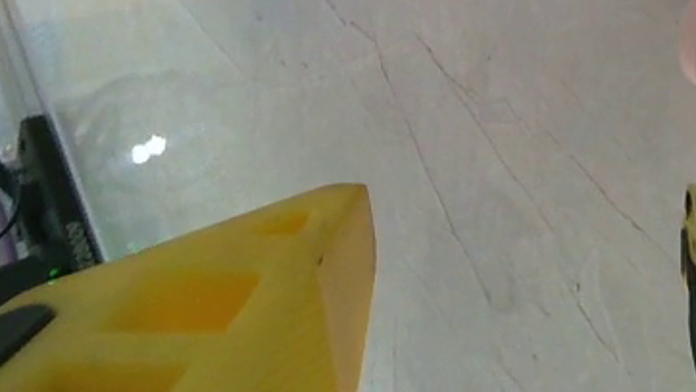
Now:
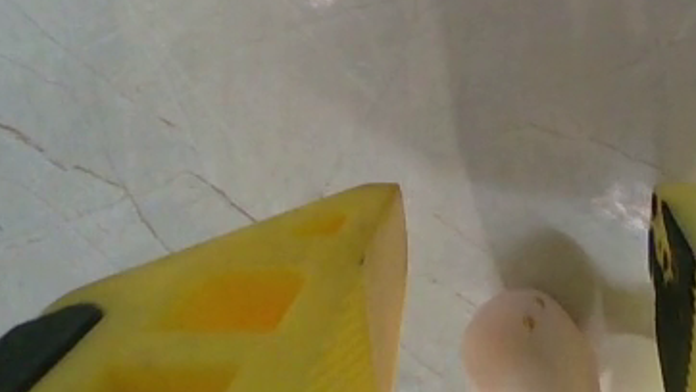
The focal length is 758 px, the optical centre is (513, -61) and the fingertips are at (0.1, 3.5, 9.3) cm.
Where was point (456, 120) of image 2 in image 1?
[584, 0]
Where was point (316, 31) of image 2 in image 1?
out of view
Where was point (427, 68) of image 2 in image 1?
out of view
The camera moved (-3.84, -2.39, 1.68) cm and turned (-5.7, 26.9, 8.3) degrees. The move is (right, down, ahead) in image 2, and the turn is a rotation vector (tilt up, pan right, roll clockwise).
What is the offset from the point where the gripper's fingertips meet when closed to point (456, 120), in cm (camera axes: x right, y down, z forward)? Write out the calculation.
In image 1: (584, 0)
Lens distortion: small
Without the rotation = (584, 0) rotated by (5.7, -26.9, -8.3) degrees = (218, -59)
Shift in x = 218 − 456 = -238 px
Pixels from centre = 218 − 513 = -295 px
Depth = (focal length × move right − pixels from centre × move ahead) ÷ shift = (758 × (-3.84) − (-295) × 1.68) ÷ (-238) = (-2910.72 − (-495.6)) ÷ (-238) = -2415.12 ÷ (-238) = 10.1 cm
Right of the camera = (x − centre x) × depth ÷ focal length = (456 − 513) × 10.1 ÷ 758 = -0.8 cm
Down from the camera = (y − centre y) × depth ÷ focal length = (120 − (-61)) × 10.1 ÷ 758 = 2.4 cm
Offset = (right, down, depth) − fingertips = (-0.8, 2.4, 10.1) − (0.1, 3.5, 9.3) = (-0.9, -1.1, 0.8) cm
Between the fingers? maybe
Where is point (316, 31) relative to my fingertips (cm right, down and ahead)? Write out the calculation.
In image 1: out of view, so can't triangulate
Depth ≈ 10.4 cm
Right of the camera = (x − centre x) × depth ÷ focal length = (316 − 513) × 10.4 ÷ 758 = -2.7 cm
Down from the camera = (y − centre y) × depth ÷ focal length = (31 − (-61)) × 10.4 ÷ 758 = 1.3 cm
Offset = (right, down, depth) − fingertips = (-2.7, 1.3, 10.4) − (0.1, 3.5, 9.3) = (-2.8, -2.2, 1.1) cm
Between the fingers? no
